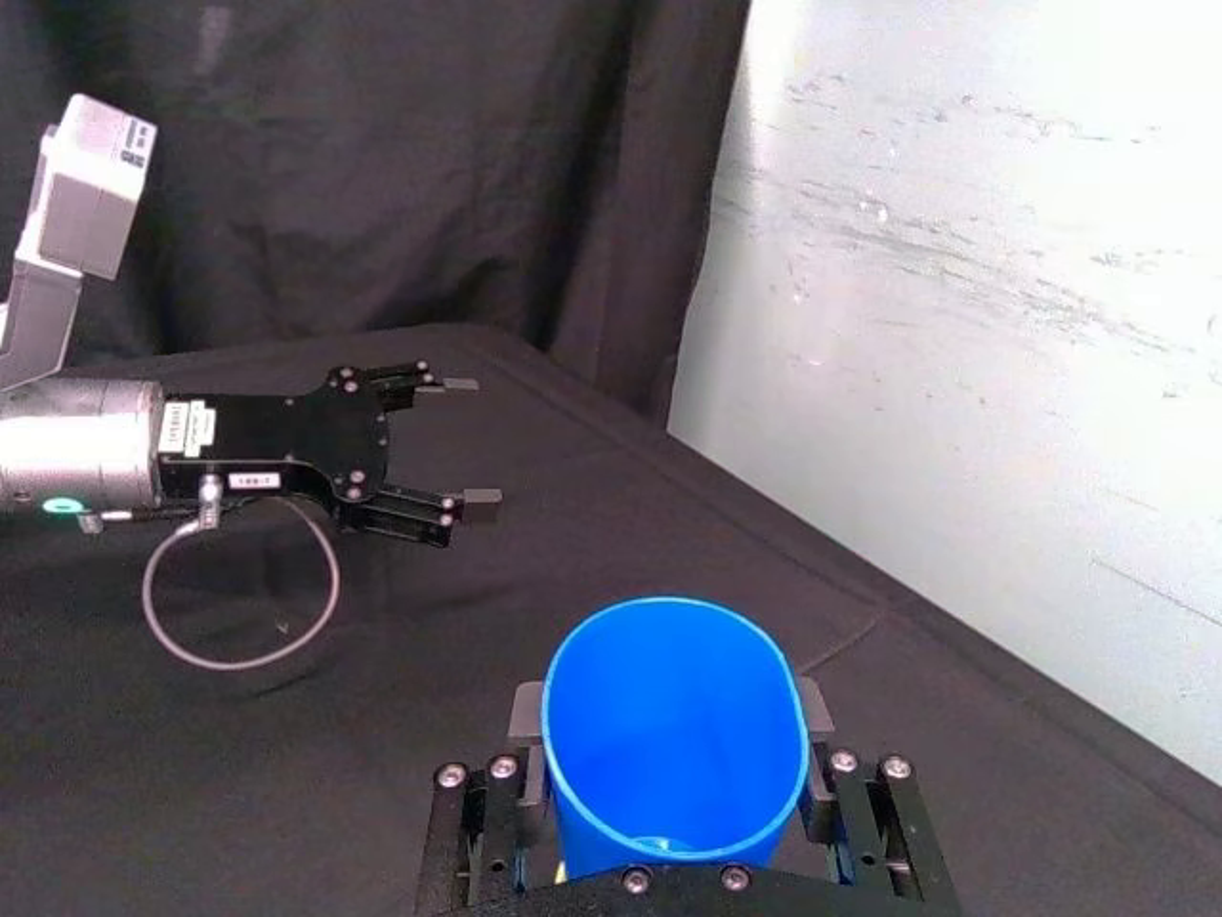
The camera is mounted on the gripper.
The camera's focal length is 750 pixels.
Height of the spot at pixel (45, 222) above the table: 9 inches
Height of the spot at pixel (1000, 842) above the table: 0 inches
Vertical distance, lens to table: 12 inches
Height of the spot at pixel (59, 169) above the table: 10 inches
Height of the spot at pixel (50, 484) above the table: 5 inches
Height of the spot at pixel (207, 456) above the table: 5 inches
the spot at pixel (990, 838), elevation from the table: 0 inches
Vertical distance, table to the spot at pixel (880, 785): 7 inches
